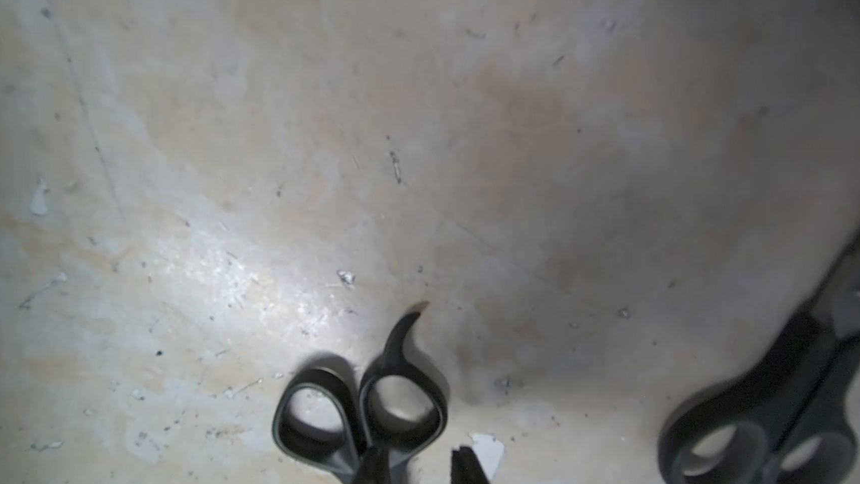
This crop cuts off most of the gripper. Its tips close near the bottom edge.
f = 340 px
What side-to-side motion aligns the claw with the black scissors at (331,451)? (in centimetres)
left: 2.6
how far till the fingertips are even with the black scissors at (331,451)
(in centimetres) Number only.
1.4
